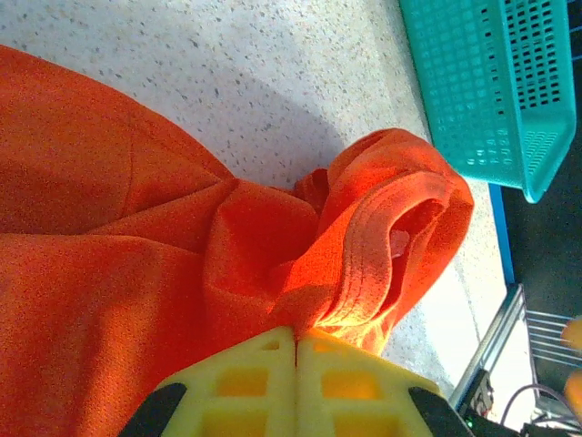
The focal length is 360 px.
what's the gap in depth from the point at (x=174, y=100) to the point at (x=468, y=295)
296 mm.
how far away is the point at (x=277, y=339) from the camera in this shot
82 mm.
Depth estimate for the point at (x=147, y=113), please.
201 mm.
